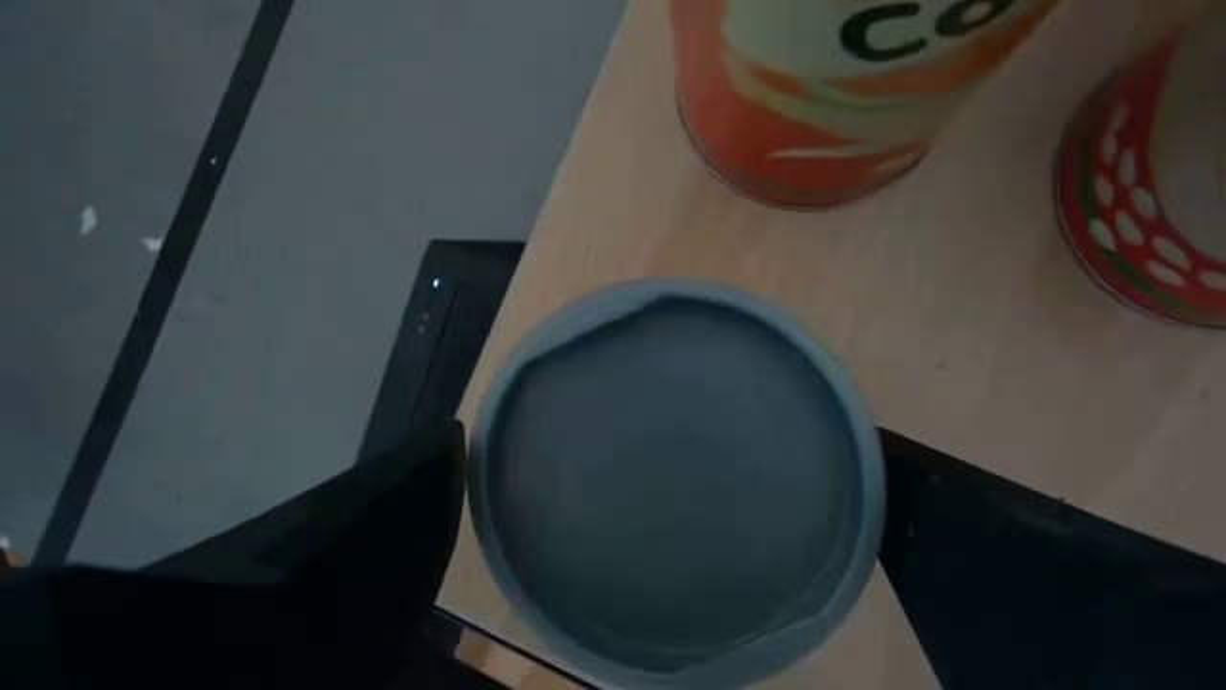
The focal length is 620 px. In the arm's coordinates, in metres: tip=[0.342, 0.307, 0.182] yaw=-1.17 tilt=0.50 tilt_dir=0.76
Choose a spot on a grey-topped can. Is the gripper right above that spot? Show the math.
Grey-topped can: at (675, 470)
Spot straight below the gripper: (674, 458)
Offset right in the picture ≈ 0.001 m
Offset up in the picture ≈ -0.001 m
Picture right, in the arm's axes = (cos(yaw), sin(yaw)) = (cos(-1.17), sin(-1.17)) = (0.390, -0.921)
Picture up, in the arm's axes = (-sin(yaw), cos(yaw)) = (0.921, 0.390)
Move = offset right × picture right + offset up × picture up = 0.001 × (0.390, -0.921) + (-0.001) × (0.921, 0.390) = (-0.001, -0.001) m
Target = tip + move = (0.342, 0.307) + (-0.001, -0.001) = (0.341, 0.306) m
Distance to move = √((-0.001)² + (-0.001)²) = 0.001 m
Lined up (within 0.02 m)? 0.001 < 0.02, so yes
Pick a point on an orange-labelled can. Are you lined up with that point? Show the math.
Orange-labelled can: at (832, 96)
Spot straight below the gripper: (674, 458)
Offset right in the picture ≈ 0.028 m
Offset up in the picture ≈ 0.060 m
Picture right, in the arm's axes = (cos(yaw), sin(yaw)) = (cos(-1.17), sin(-1.17)) = (0.390, -0.921)
Picture up, in the arm's axes = (-sin(yaw), cos(yaw)) = (0.921, 0.390)
Move = offset right × picture right + offset up × picture up = 0.028 × (0.390, -0.921) + 0.060 × (0.921, 0.390) = (0.066, -0.002) m
Target = tip + move = (0.342, 0.307) + (0.066, -0.002) = (0.408, 0.305) m
Distance to move = √(0.066² + (-0.002)²) = 0.066 m
Lined up (within 0.02 m)? 0.066 ≥ 0.02, so no
